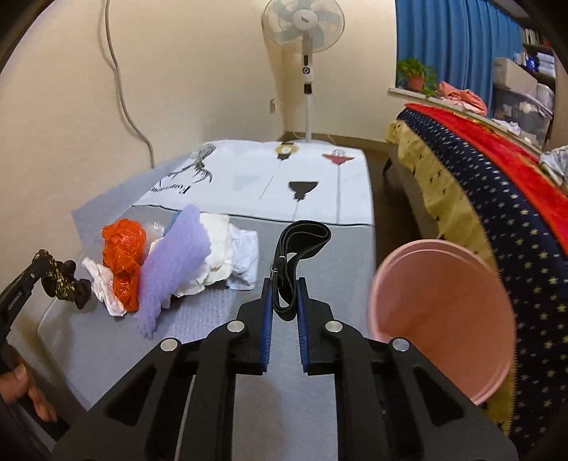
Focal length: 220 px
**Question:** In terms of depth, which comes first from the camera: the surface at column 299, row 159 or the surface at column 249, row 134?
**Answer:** The surface at column 299, row 159

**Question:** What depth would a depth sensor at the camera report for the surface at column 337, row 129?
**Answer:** 1410 mm

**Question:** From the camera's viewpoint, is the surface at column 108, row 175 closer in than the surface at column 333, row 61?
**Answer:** Yes

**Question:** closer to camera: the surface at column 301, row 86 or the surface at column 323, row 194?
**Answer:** The surface at column 323, row 194

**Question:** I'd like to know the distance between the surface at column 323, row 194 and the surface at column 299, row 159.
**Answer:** 159 mm

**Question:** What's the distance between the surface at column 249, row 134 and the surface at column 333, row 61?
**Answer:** 832 mm

